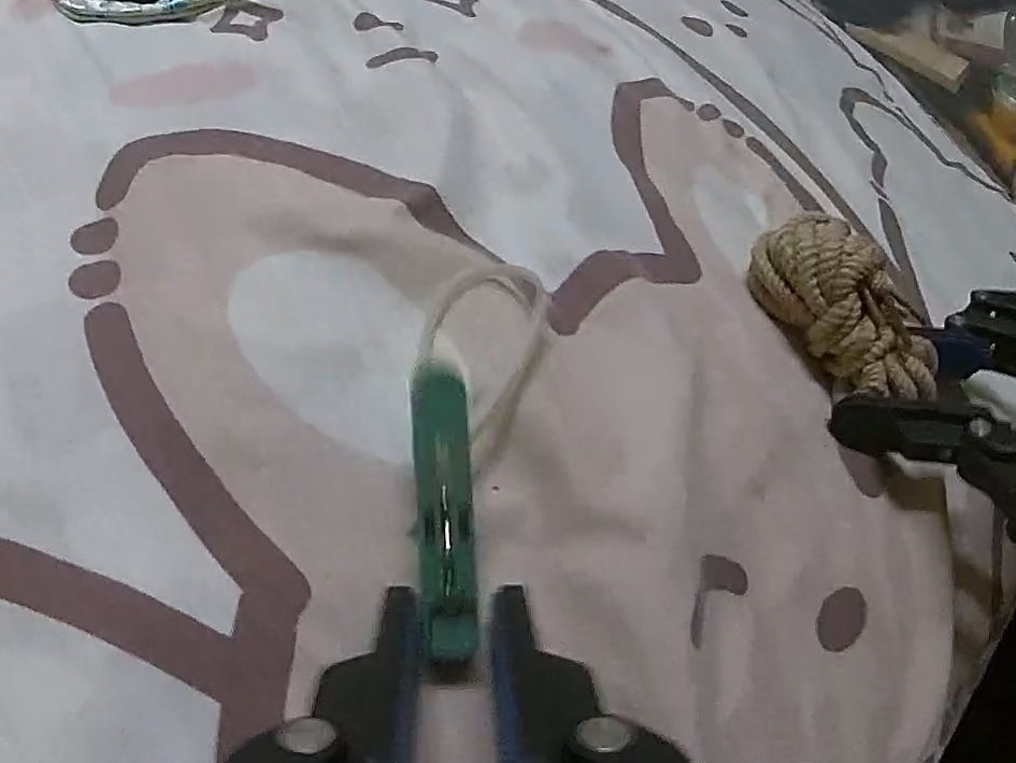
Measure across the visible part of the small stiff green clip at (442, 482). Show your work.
Actual size ≈ 6.4 cm
Edges: (437, 361), (452, 667)
Size in the image = √((452 - 437)² + (667 - 361)²) = 306 px
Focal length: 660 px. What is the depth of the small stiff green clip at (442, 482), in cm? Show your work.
Depth = focal length × actual size / size in the image = 660 × 6.4 / 306 = 13.8 cm
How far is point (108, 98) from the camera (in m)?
0.168
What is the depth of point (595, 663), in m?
0.128
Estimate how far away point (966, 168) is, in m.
0.352
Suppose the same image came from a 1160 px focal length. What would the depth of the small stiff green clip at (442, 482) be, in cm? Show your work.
Depth = focal length × actual size / size in the image = 1160 × 6.4 / 306 = 24.3 cm
